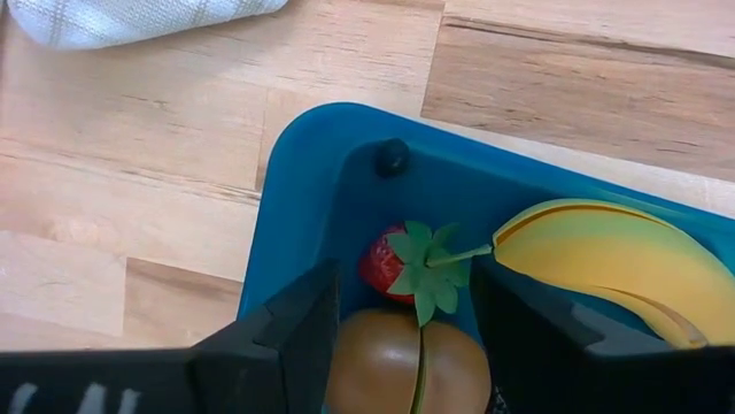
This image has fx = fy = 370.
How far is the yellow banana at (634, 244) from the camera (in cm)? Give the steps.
True size ≈ 3.3 cm
Endpoints: (608, 300), (649, 215)
Size in pixels = √((649 − 608)² + (300 − 215)²) = 94 px
Distance = focal length × true size ÷ size in pixels = 370 × 3.3 ÷ 94 = 13.0 cm
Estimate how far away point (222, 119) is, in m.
0.156
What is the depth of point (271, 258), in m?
0.106
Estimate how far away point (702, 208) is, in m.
0.152
